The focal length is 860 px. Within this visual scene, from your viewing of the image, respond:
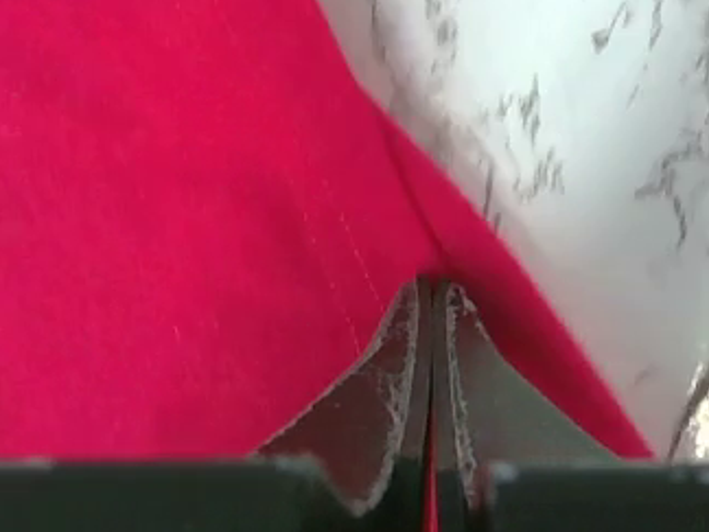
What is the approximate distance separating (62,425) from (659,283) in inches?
4.22

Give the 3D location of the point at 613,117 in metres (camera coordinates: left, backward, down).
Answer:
(-0.045, -0.142, -0.025)

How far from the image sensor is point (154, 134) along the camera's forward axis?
0.152 meters

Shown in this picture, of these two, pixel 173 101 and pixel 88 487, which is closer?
pixel 88 487

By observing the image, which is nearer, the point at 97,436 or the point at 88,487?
the point at 88,487

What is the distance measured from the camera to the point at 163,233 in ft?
0.502

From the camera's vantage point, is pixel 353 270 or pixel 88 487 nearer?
pixel 88 487

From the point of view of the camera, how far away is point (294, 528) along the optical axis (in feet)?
0.118

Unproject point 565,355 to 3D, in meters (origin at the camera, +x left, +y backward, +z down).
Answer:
(-0.036, -0.145, 0.015)

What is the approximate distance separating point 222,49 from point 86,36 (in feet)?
0.082

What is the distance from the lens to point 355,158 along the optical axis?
0.478ft

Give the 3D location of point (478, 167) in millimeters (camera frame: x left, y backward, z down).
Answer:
(-22, -150, -18)

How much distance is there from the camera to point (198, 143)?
0.151 metres

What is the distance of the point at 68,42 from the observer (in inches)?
6.05

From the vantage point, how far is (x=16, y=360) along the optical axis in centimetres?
15.9

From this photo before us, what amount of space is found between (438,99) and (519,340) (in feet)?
0.146

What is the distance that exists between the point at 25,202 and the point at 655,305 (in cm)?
11.2

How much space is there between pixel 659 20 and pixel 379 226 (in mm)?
59

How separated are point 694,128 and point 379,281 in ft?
0.195

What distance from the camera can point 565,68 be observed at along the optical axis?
0.469 feet

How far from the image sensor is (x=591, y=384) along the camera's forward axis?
0.145 metres
